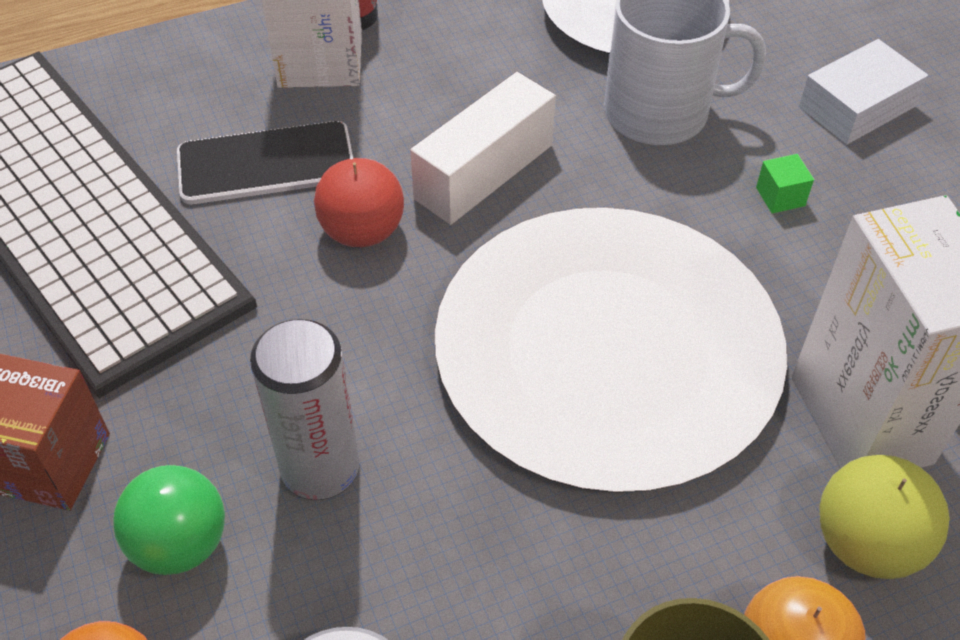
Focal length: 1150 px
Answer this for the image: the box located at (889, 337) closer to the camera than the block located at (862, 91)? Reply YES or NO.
YES
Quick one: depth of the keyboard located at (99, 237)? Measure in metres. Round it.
0.88 meters
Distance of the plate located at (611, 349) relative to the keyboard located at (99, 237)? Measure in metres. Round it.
0.40 meters
